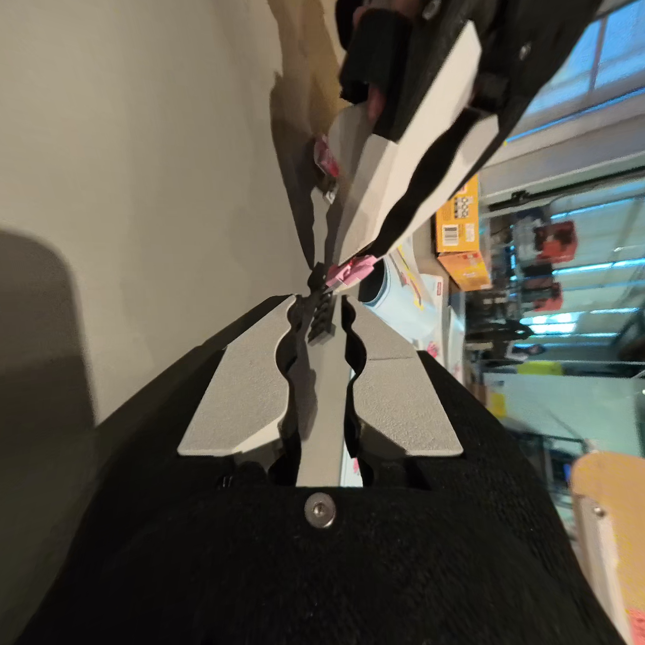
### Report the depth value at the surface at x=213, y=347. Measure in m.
Close to 0.113 m.

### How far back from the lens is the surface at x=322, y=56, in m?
Depth: 0.192 m.

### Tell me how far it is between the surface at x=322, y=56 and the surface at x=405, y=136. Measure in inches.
That's roughly 5.8 in.

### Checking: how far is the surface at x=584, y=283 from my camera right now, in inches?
About 189.4 in from the camera.

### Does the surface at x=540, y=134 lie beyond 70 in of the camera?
Yes

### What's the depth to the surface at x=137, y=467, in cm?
Close to 6.1 cm.

